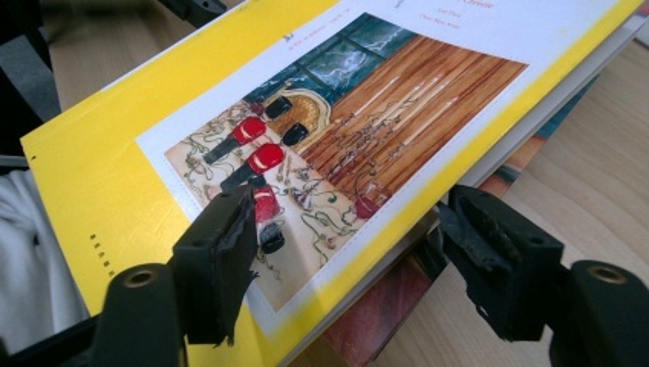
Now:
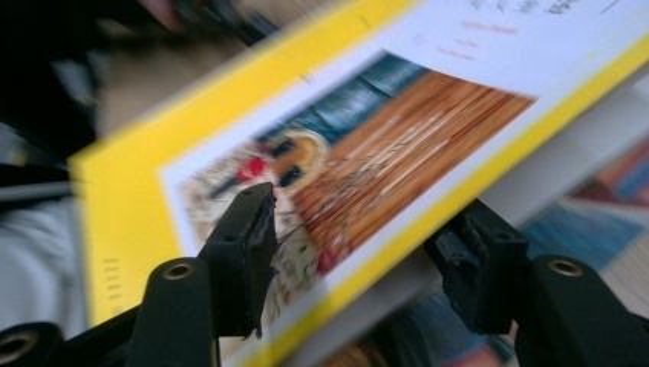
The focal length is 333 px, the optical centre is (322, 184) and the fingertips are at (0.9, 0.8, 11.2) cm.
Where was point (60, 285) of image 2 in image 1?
[29, 242]
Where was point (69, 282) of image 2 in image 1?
[40, 240]
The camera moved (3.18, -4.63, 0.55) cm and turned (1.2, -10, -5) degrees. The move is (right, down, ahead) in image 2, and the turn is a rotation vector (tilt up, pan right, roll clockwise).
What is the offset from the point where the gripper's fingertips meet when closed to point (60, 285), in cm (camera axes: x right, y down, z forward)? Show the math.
Same point in image 1: (29, 242)
Lens distortion: small
With the camera's turn undone = (29, 242) rotated by (-1.2, 10, 5) degrees = (115, 221)
Shift in y = 221 - 285 = -64 px
Pixels from centre = 221 - 184 = 37 px
Depth = (focal length * move down - pixels from centre * move ahead) / shift = (333 * (-4.63) - 37 * 0.55) / (-64) = (-1541.79 - 20.35) / (-64) = -1562.14 / (-64) = 24.4 cm
Right of the camera ≈ -19.4 cm
Down from the camera ≈ 7.5 cm
From the fingertips = (right, down, depth) - fingertips = (-19.4, 7.5, 24.4) - (0.9, 0.8, 11.2) = (-20.3, 6.7, 13.2) cm
Would the fingertips close on that exact spot? no
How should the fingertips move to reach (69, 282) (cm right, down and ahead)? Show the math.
Same point in image 1: (40, 240)
Lens distortion: small
With the camera's turn undone = (40, 240) rotated by (-1.2, 10, 5) degrees = (124, 221)
Shift in y = 221 - 282 = -61 px
Pixels from centre = 221 - 184 = 37 px
Depth = (focal length * move down - pixels from centre * move ahead) / shift = (333 * (-4.63) - 37 * 0.55) / (-61) = (-1541.79 - 20.35) / (-61) = -1562.14 / (-61) = 25.6 cm
Right of the camera ≈ -19.7 cm
Down from the camera ≈ 7.6 cm
From the fingertips = (right, down, depth) - fingertips = (-19.7, 7.6, 25.6) - (0.9, 0.8, 11.2) = (-20.6, 6.8, 14.4) cm
Would the fingertips close on that exact spot? no
